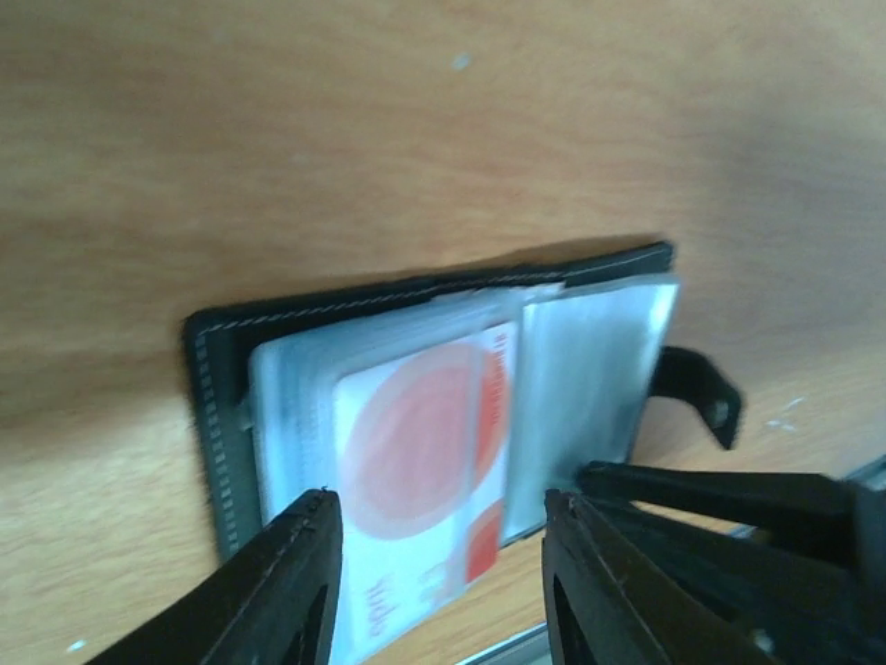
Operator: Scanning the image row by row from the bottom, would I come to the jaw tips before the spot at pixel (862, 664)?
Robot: No.
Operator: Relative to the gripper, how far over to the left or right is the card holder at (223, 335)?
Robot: For the card holder at (223, 335): 4.3cm to the left.
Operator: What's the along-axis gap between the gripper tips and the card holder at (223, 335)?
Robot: 2.3cm from the fingertips.
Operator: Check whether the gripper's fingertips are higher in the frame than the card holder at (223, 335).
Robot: No.
